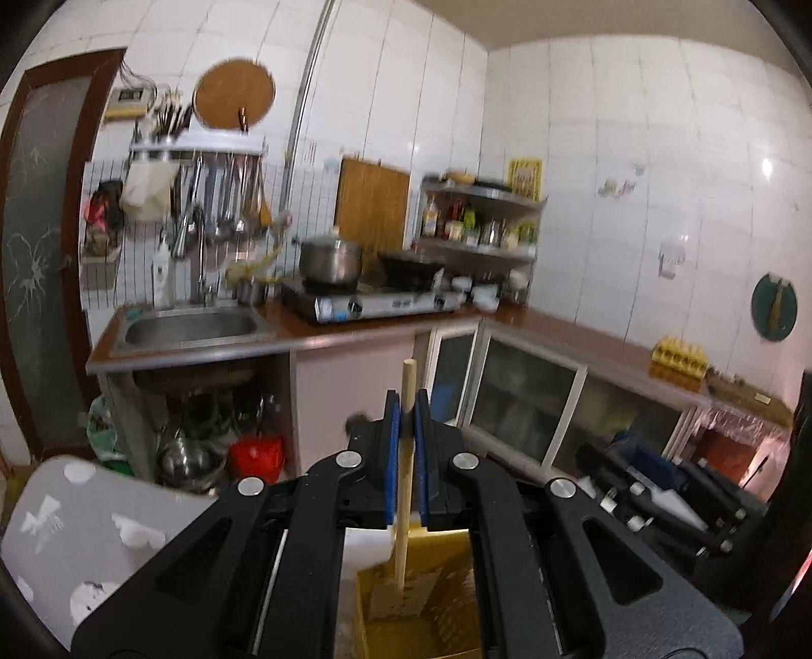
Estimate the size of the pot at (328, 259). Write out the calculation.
Actual size ≈ 23.3 cm
Opposite edges: (299, 258), (361, 261)
Size in pixels = sqrt((361 - 299)^2 + (261 - 258)^2) = 62 px
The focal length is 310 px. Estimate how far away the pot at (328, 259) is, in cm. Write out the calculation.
Depth = focal length * actual size / size in pixels = 310 * 23.3 / 62 = 116.5 cm
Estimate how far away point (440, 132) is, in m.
1.71
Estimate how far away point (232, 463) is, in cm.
98.6
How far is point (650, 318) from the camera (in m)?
1.29
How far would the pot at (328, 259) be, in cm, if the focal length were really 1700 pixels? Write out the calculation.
Depth = focal length * actual size / size in pixels = 1700 * 23.3 / 62 = 638.9 cm
